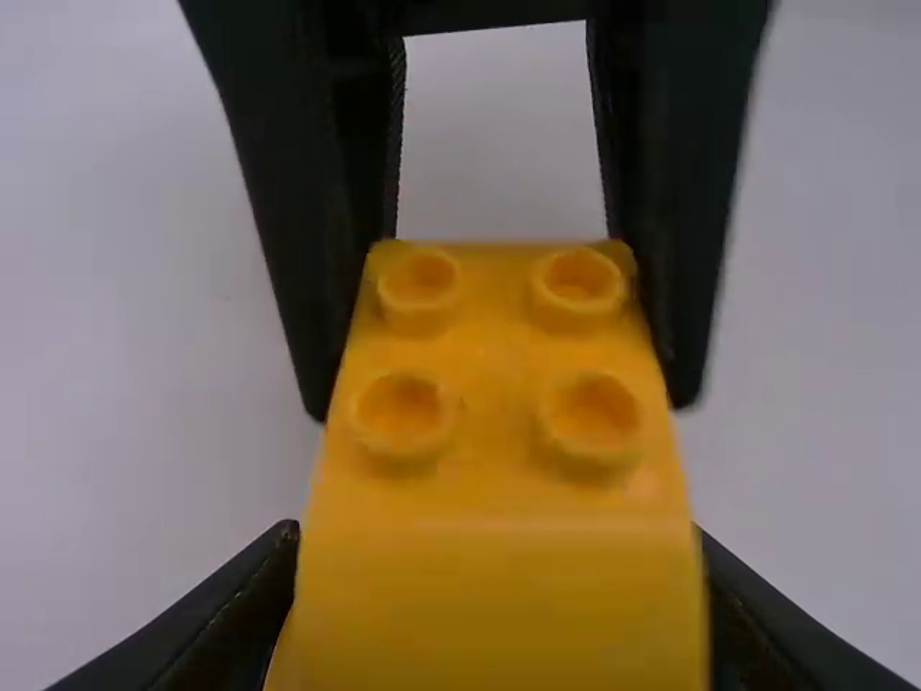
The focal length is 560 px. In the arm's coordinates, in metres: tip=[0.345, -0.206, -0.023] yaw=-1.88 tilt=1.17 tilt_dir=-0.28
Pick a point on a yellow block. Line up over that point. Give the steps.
Yellow block: at (500, 540)
Spot straight below the gripper: (475, 554)
Gap right in the picture ≈ 0.005 m
Gap up in the picture ≈ -0.016 m (measured in the arm's xy plane; from this camera angle, the point appears above the landing spot)
Picture right, in the arm's axes = (cos(yaw), sin(yaw)) = (cos(-1.88), sin(-1.88)) = (-0.304, -0.953)
Picture up, in the arm's axes = (-sin(yaw), cos(yaw)) = (0.953, -0.304)
Move = gap right * picture right + gap up * picture up = 0.005 * (-0.304, -0.953) + (-0.016) * (0.953, -0.304) = (-0.017, 0.000) m
New position = tip + move = (0.345, -0.206) + (-0.017, 0.000) = (0.328, -0.206) m
Distance to move = sqrt((-0.017)^2 + 0.000^2) = 0.017 m
Lined up before the move (within 0.02 m)? 0.017 < 0.02, so yes
